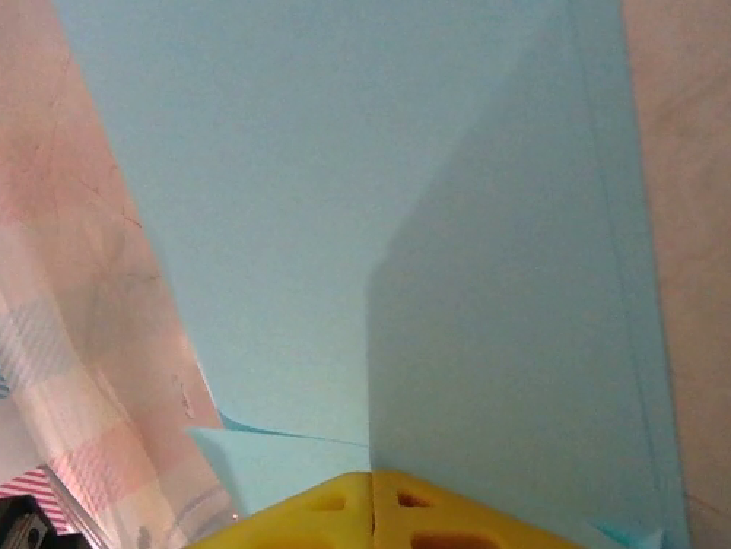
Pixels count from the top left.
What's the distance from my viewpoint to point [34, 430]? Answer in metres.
0.508 metres
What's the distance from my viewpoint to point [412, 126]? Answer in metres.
0.062 metres
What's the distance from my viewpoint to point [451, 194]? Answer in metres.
0.061 metres
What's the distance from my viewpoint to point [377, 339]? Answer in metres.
0.079 metres
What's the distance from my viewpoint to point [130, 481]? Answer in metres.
0.254 metres
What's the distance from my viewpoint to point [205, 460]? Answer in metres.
0.159 metres
